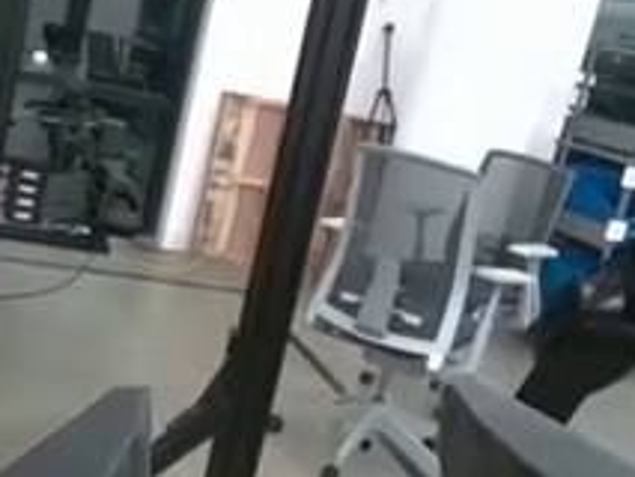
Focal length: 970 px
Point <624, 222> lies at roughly 544 cm from the camera.
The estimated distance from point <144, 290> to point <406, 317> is 227 cm.
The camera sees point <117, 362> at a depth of 416 cm.
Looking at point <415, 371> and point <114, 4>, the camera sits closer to point <415, 371>.
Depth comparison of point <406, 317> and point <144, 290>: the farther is point <144, 290>.
